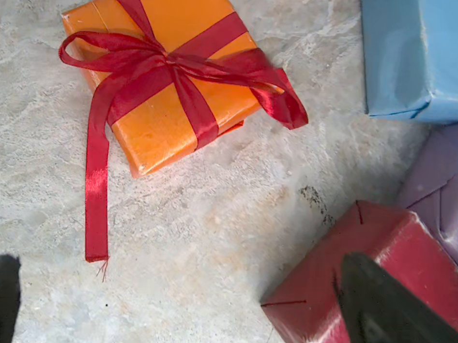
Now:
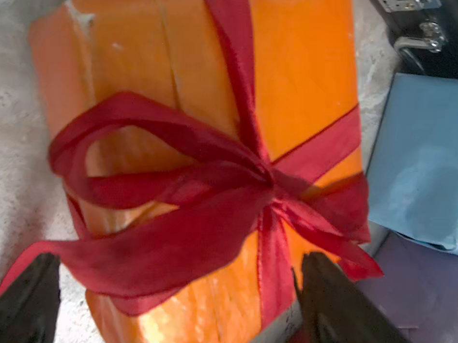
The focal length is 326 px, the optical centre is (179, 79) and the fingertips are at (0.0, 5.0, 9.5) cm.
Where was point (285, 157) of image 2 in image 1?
[181, 45]
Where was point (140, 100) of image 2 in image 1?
[84, 31]
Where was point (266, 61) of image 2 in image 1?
[153, 8]
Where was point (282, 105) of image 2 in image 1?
[170, 22]
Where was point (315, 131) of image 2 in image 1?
[201, 31]
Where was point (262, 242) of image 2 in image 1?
[177, 87]
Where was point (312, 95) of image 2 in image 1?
[192, 15]
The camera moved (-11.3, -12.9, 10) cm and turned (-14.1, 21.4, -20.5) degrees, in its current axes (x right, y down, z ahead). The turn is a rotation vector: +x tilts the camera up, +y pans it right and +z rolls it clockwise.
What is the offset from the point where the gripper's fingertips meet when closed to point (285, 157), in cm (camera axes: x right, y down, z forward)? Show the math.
Match in image 1: (181, 45)
Lens distortion: small
Without the rotation = (181, 45) rotated by (14.1, -21.4, 20.5) degrees = (82, -65)
Disparity in y = -65 - 157 = -222 px
Pixels from centre = -65 - 79 = -144 px
Depth = (focal length * move down - pixels from centre * move ahead) / disparity = (326 * (-12.9) - (-144) * 10) / (-222) = (-4205.4 - (-1440)) / (-222) = -2765.4 / (-222) = 12.5 cm
Right of the camera ≈ 4.1 cm
Down from the camera ≈ 2.8 cm
Offset = (right, down, depth) - fingertips = (4.1, 2.8, 12.5) - (0.0, 5.0, 9.5) = (4.1, -2.2, 3.0) cm
Between the fingers? no
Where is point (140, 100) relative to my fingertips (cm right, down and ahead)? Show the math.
Match in image 1: (84, 31)
Lens distortion: small
Without the rotation = (84, 31) rotated by (14.1, -21.4, 20.5) degrees = (-38, -142)
Disparity in y = -142 - 100 = -242 px
Pixels from centre = -142 - 79 = -221 px
Depth = (focal length * move down - pixels from centre * move ahead) / disparity = (326 * (-12.9) - (-221) * 10) / (-242) = (-4205.4 - (-2210)) / (-242) = -1995.4 / (-242) = 8.2 cm
Right of the camera = (x - centre x) * depth / focal length = (140 - 179) * 8.2 / 326 = -1.0 cm
Down from the camera = (y - centre y) * depth / focal length = (100 - 79) * 8.2 / 326 = 0.5 cm
Offset = (right, down, depth) - fingertips = (-1.0, 0.5, 8.2) - (0.0, 5.0, 9.5) = (-1.0, -4.5, -1.3) cm
Between the fingers? no
